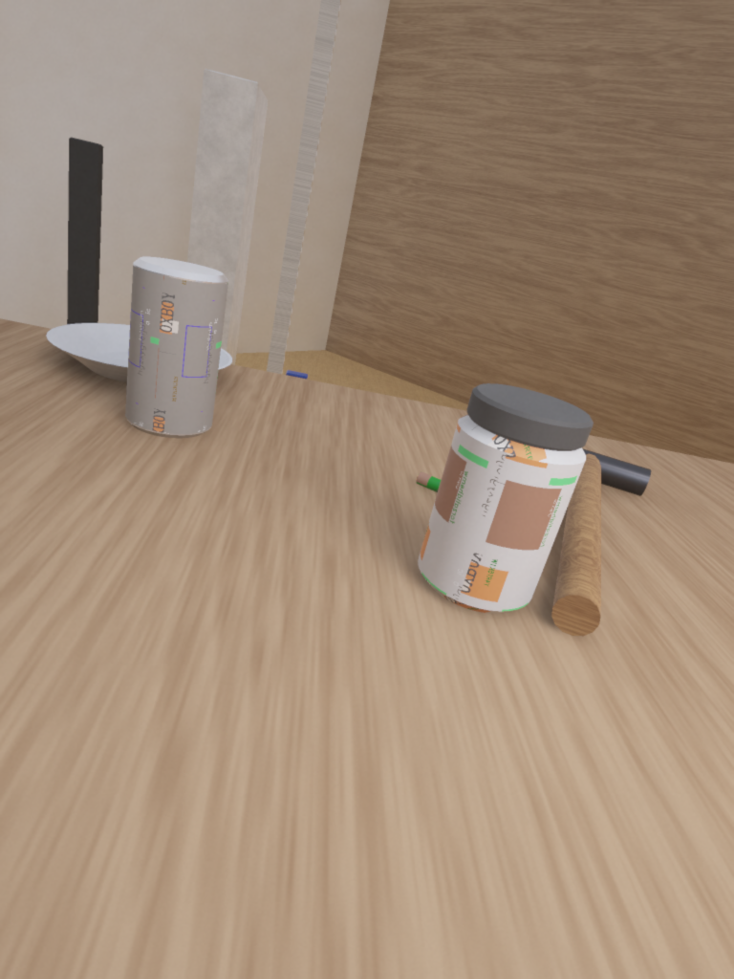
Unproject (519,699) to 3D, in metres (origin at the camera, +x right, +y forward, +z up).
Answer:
(0.069, 0.268, -0.095)

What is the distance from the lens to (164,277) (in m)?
0.401

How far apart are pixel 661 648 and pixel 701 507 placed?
0.302 m

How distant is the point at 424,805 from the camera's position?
0.679 ft

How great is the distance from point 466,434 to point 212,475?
0.192m

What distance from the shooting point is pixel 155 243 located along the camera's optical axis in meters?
2.863

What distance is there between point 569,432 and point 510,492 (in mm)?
39

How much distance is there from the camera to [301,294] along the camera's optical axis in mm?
3783

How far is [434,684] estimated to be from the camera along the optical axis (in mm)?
265

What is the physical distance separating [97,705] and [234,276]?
2.291m

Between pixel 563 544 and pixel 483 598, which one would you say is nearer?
pixel 483 598

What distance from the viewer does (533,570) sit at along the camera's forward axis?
1.036 ft

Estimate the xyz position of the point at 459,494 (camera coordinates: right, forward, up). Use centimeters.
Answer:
(4.8, 30.7, -0.3)

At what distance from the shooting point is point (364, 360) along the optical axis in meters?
4.007

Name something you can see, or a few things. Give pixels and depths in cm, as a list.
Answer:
- jar [503,496]: 29.3 cm
- can [174,346]: 42.1 cm

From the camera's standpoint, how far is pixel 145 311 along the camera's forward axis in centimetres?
41.3

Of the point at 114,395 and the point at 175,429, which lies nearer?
the point at 175,429
